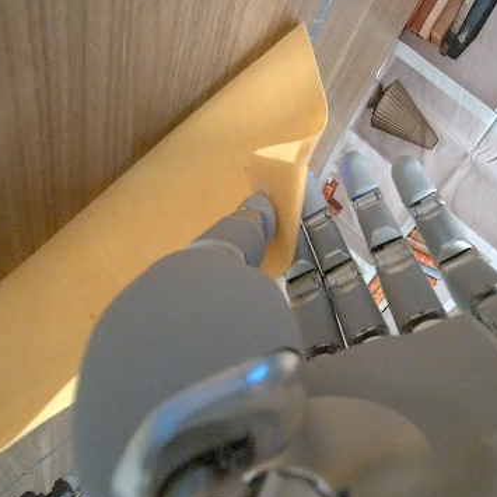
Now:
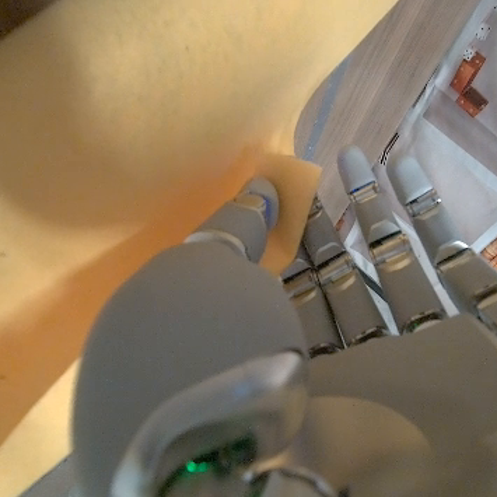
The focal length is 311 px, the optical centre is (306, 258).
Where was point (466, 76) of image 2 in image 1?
[329, 191]
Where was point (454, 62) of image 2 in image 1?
[321, 183]
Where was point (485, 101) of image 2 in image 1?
[341, 207]
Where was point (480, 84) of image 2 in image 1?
[337, 197]
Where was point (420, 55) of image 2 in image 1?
hidden
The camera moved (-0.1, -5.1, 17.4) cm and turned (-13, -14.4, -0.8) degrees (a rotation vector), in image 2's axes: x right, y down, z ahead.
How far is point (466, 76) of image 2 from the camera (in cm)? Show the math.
Match in image 1: (329, 191)
Lens distortion: small, but non-square pixels can throw off triangulation
Estimated depth: about 40.9 cm
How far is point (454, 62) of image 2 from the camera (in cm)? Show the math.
Match in image 1: (321, 183)
Lens distortion: small, but non-square pixels can throw off triangulation
Estimated depth: about 40.9 cm
